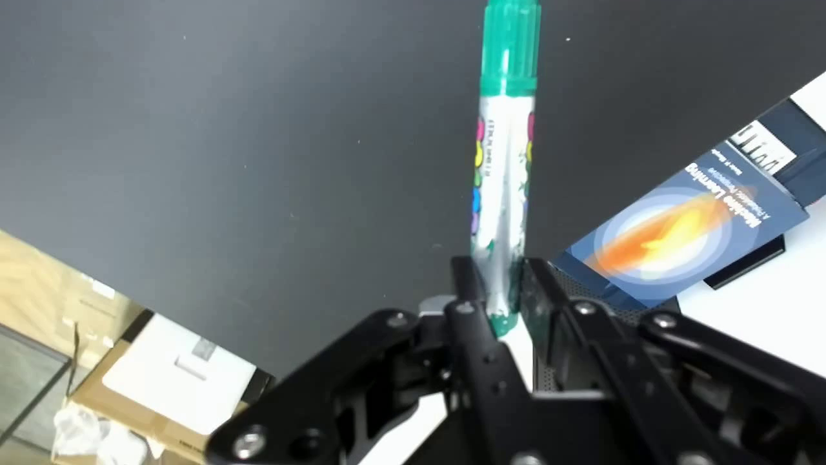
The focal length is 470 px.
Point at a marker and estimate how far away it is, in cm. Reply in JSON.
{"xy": [505, 162], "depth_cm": 15.2}
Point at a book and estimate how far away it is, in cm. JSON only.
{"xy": [677, 227], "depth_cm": 63.2}
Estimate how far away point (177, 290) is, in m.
0.555
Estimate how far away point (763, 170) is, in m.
0.594
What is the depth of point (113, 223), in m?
0.498
